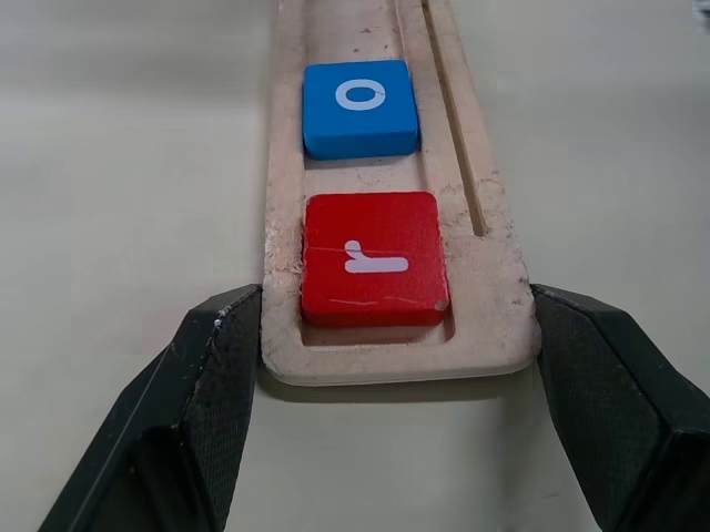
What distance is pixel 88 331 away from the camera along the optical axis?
3.62 inches

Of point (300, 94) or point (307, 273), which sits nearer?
point (307, 273)

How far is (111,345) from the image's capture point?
0.09 metres

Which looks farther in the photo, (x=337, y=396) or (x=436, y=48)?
(x=436, y=48)

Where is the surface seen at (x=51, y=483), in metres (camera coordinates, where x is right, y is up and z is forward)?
(-0.054, -0.038, 0.076)

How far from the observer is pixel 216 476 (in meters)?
0.07

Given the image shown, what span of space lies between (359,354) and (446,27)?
116mm

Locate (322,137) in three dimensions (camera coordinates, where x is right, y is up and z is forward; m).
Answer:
(-0.009, 0.036, 0.118)

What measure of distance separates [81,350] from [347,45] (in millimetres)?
120

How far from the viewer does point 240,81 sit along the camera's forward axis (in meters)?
0.14

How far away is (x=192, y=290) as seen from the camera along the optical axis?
0.10 meters

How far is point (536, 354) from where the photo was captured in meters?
0.09

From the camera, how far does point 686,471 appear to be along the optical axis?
0.06 meters

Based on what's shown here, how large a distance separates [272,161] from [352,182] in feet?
0.07

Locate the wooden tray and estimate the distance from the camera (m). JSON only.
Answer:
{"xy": [503, 266], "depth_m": 0.101}

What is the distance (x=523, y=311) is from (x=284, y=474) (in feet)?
0.20

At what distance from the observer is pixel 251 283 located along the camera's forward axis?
3.96 inches

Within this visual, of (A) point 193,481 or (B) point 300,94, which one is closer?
(A) point 193,481
